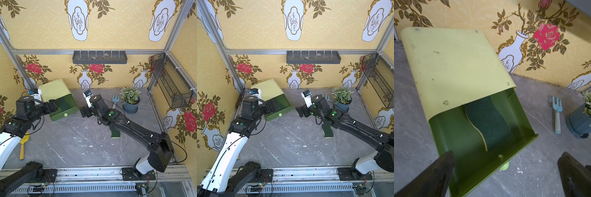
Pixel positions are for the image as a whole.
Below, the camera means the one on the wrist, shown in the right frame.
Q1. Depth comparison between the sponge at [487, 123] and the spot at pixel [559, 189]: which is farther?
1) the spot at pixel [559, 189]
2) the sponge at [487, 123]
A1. 1) the spot at pixel [559, 189]

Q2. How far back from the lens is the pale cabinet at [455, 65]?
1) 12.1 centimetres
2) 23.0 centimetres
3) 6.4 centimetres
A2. 2) 23.0 centimetres

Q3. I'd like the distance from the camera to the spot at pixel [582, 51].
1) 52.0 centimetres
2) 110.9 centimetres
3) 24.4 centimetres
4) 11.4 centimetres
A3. 1) 52.0 centimetres

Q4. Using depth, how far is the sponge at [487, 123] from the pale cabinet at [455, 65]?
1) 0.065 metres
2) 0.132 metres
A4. 2) 0.132 metres

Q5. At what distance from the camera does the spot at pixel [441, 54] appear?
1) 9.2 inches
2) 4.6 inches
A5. 1) 9.2 inches

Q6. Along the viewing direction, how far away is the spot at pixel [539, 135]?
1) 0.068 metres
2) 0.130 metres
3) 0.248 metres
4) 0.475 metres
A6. 4) 0.475 metres

